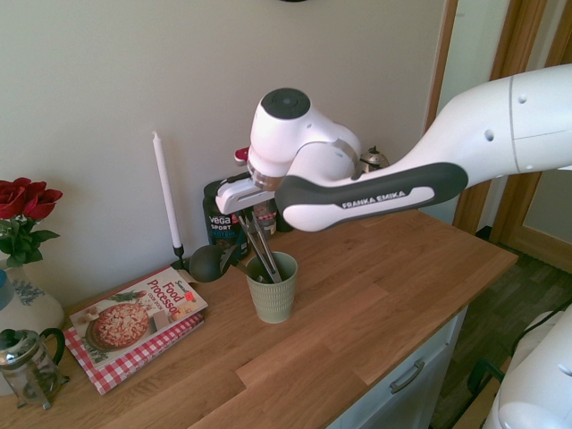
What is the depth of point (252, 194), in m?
0.672
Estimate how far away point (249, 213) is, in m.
0.748
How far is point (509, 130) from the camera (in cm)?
37.8
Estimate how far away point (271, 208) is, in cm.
80.2
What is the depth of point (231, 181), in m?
0.619
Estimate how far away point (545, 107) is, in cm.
34.1
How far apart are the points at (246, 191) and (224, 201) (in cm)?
4.4
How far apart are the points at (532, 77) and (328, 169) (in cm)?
25.1
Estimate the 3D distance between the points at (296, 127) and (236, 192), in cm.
18.5
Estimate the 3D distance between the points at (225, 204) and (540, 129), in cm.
47.7
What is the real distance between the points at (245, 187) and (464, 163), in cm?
36.7
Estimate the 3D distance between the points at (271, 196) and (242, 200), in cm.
6.7
